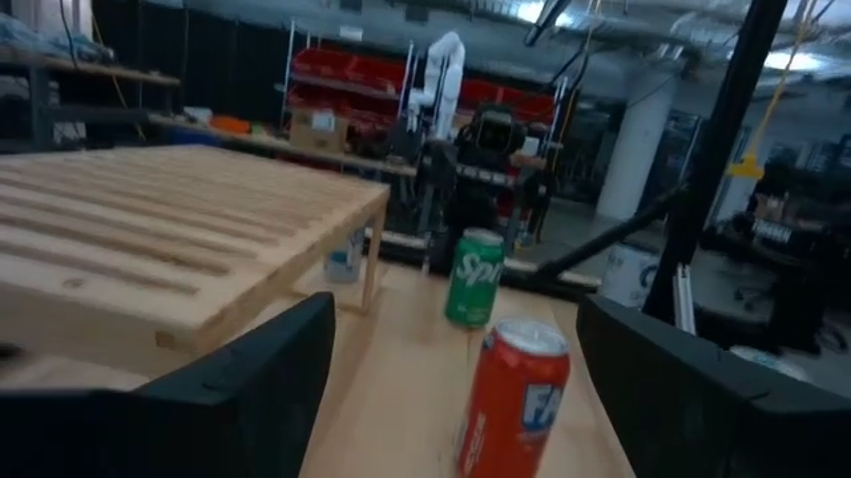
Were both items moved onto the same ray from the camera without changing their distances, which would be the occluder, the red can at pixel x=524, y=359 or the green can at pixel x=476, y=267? The red can
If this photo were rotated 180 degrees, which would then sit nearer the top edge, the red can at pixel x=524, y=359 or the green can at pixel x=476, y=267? The red can
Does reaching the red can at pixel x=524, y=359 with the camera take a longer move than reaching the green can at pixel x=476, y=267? No
